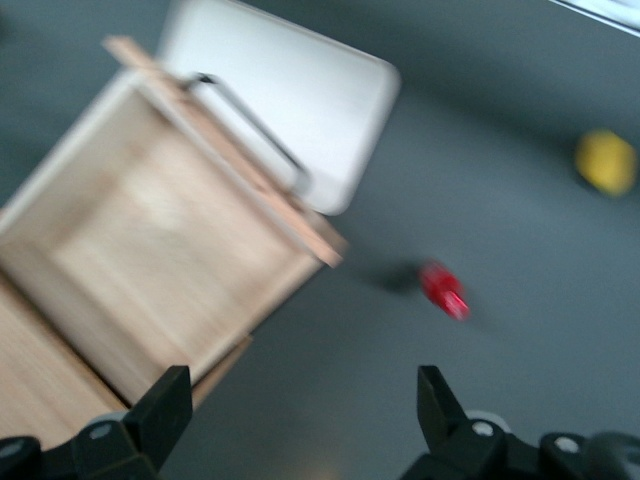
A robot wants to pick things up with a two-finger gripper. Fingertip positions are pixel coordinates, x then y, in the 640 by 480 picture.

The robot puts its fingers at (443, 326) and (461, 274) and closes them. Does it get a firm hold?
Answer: Yes

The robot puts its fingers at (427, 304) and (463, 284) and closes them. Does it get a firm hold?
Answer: Yes

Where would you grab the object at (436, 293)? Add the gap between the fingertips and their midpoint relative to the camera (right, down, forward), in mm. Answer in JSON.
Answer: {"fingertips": [[431, 309], [462, 286]], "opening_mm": 50, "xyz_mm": [164, 77, 516]}

